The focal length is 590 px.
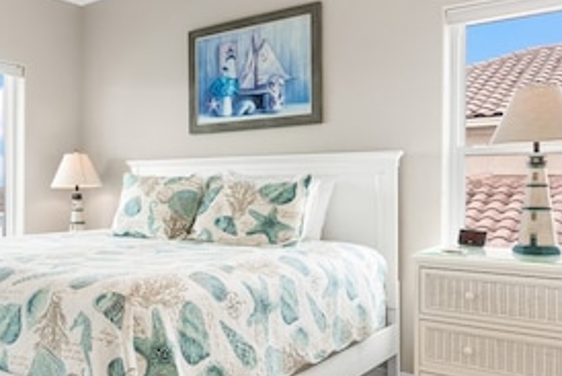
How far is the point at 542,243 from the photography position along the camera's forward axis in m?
2.59

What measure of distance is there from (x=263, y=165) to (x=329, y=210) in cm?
52

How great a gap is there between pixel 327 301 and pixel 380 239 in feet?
2.68

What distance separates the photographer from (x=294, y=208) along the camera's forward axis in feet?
9.76

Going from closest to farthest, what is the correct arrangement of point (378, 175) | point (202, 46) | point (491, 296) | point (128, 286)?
point (128, 286) < point (491, 296) < point (378, 175) < point (202, 46)

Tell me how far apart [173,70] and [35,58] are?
1.11 metres

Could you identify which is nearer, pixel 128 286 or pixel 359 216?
pixel 128 286

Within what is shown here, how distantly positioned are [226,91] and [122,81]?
1.04m

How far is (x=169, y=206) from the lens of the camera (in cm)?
321

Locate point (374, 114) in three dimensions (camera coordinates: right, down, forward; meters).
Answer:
(0.48, -0.40, 3.37)

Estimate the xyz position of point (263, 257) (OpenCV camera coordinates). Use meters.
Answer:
(-0.09, 0.28, 2.40)

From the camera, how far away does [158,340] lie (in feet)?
5.22

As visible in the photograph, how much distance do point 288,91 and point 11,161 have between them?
2.19 m

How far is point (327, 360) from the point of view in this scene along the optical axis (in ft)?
8.29

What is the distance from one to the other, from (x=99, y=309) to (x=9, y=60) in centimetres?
314

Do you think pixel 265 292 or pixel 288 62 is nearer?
pixel 265 292

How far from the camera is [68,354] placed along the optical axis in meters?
1.63

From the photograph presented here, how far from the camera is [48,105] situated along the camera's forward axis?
173 inches

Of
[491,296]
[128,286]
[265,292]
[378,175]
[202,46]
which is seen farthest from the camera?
[202,46]

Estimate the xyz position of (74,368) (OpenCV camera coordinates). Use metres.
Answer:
(-0.59, 0.52, 1.61)

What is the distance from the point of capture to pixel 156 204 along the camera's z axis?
10.6 ft

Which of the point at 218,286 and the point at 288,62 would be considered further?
the point at 288,62

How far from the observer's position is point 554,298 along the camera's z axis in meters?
2.40
